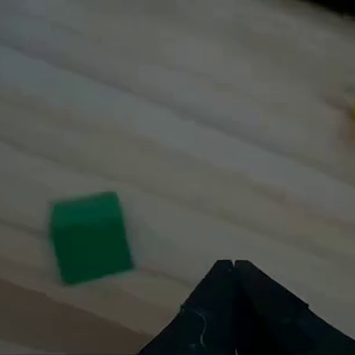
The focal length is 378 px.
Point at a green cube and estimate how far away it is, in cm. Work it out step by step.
Location: (92, 237)
Edges: (80, 197), (97, 278)
Apparent span = sqrt((97 - 80)**2 + (278 - 197)**2) = 83 px
Physical span ~ 3.9 cm
Distance from the camera = focal length * physical span / apparent span = 378 * 3.9 / 83 = 17.8 cm
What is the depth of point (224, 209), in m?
0.190
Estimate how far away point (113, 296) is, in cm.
16.6
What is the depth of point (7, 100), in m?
0.199
